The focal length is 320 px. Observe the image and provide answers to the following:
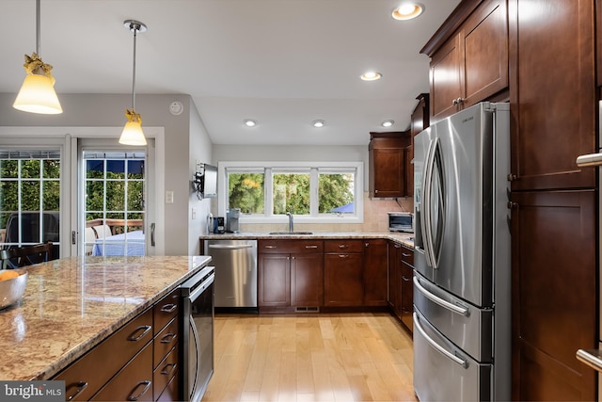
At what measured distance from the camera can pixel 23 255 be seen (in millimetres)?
2051

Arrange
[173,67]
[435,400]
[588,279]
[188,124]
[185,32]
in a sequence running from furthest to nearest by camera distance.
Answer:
1. [188,124]
2. [173,67]
3. [185,32]
4. [435,400]
5. [588,279]

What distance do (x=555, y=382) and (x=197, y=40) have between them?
2.67 meters

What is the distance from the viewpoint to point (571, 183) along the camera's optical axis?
111 centimetres

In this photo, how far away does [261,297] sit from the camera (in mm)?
3711

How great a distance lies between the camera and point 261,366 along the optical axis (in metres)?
2.50

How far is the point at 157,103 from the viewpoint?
315 centimetres

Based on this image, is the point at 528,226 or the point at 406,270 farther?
the point at 406,270

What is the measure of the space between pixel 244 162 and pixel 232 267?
1449 mm

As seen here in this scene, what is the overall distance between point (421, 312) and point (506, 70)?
55.7 inches

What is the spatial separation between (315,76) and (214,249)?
2.14 m

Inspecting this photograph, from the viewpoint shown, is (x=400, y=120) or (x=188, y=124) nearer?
(x=188, y=124)

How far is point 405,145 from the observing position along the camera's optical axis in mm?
3961

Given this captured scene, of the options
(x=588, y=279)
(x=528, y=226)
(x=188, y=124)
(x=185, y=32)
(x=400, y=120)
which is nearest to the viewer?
(x=588, y=279)

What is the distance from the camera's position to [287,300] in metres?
3.72

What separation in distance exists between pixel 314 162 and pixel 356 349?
2436 mm

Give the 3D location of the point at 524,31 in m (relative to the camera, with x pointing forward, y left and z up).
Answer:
(1.34, -0.93, 0.70)

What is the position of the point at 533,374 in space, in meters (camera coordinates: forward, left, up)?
(1.31, -0.94, -0.70)

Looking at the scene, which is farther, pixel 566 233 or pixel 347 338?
pixel 347 338

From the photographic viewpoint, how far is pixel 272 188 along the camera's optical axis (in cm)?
445

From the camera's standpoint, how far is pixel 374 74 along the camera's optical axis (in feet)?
9.16

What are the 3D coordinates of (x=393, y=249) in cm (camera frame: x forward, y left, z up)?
(352, -101, -53)

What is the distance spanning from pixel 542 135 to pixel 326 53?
162 centimetres
